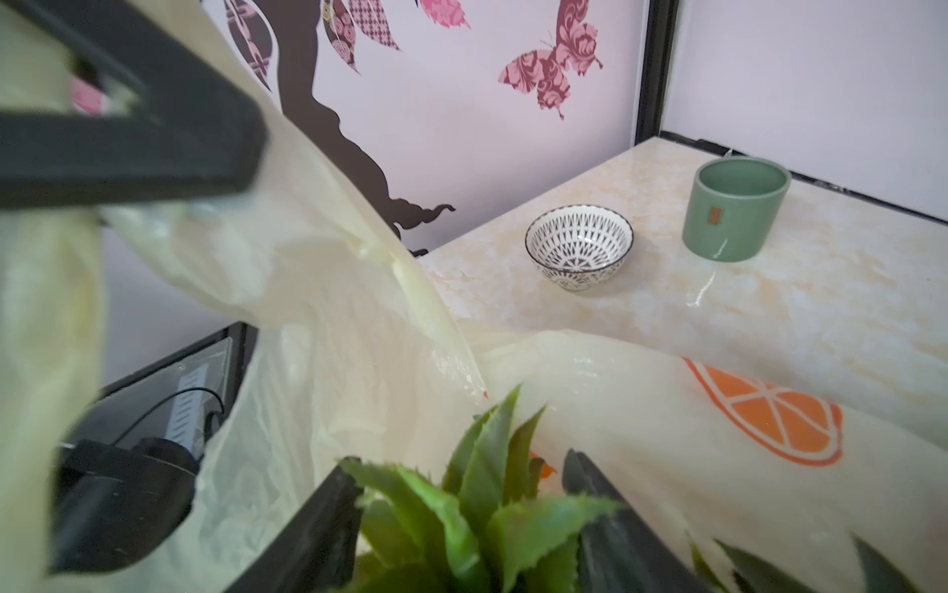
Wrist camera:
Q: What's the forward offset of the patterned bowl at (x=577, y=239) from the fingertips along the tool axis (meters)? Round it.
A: I'd say 0.34 meters.
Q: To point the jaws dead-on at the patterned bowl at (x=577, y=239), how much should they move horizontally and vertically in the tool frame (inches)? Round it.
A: It's 6 inches right and 2 inches down.
